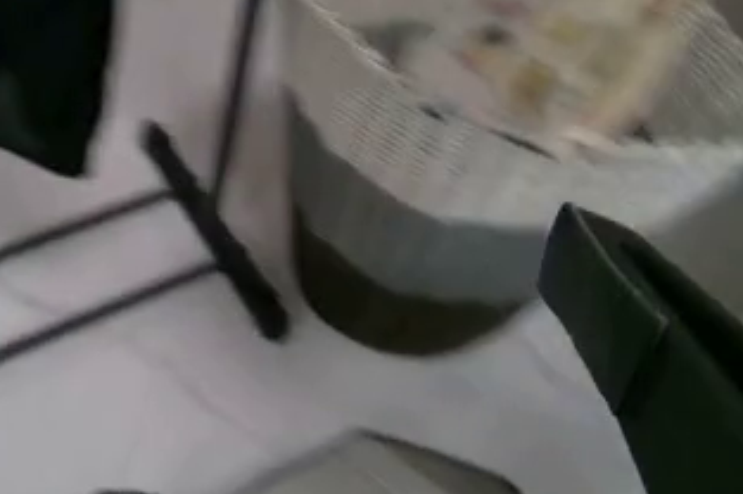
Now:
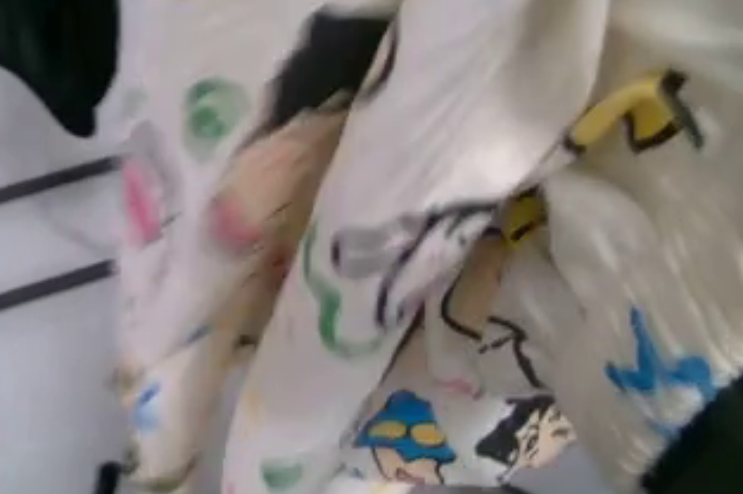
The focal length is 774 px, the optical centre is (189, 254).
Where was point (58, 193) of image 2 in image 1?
[9, 264]
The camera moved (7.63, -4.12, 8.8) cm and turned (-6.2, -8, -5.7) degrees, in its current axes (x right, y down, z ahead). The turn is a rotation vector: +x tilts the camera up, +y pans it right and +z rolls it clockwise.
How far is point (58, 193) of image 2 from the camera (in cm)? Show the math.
In image 1: (9, 264)
Lens distortion: small
Corrected for the turn = (9, 264) rotated by (6.2, 8, 5.7) degrees = (123, 168)
Shift in x = 123 - 58 = 65 px
Pixels from centre = 123 - 189 = -66 px
Depth = (focal length · move right - pixels from centre · move ahead) / shift = (774 · 7.63 - (-66) · 8.8) / 65 = (5905.62 - (-580.8)) / 65 = 6486.42 / 65 = 99.8 cm
